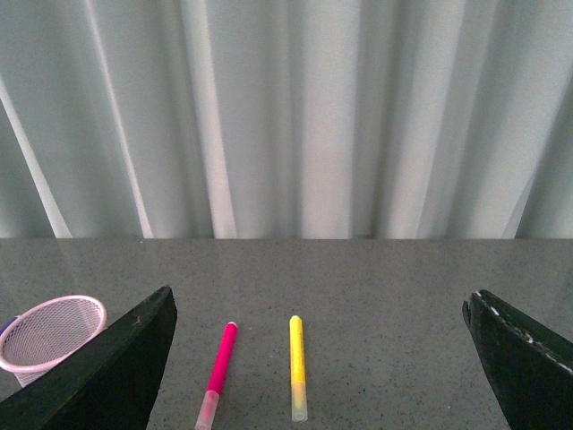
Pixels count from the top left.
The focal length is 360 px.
Reading across the image the way English is read, which one comes later, the pink pen seen at (208, 414) or the yellow marker seen at (297, 345)?
The yellow marker
Filling the blank in 'the yellow marker seen at (297, 345) is to the ___ of the pink pen seen at (208, 414)', which word makes it false, right or left?
Left
Reading the image line by line, starting at the top like a page of text, which of the pink pen seen at (208, 414) or the yellow marker seen at (297, 345) comes earlier?
The yellow marker
If a loop walks image rows from top to bottom, which of the yellow marker seen at (297, 345) or the pink pen seen at (208, 414) does it hit last?
The pink pen
